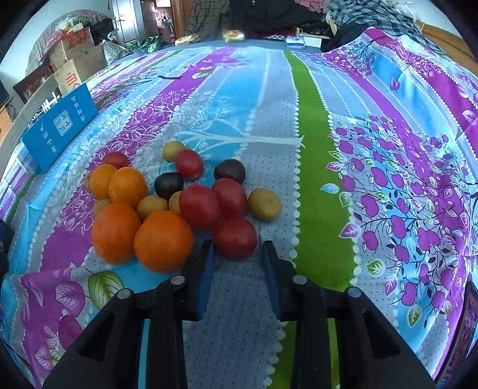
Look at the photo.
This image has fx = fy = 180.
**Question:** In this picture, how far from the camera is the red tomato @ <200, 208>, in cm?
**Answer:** 11.0

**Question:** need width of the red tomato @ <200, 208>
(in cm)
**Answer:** 2.5

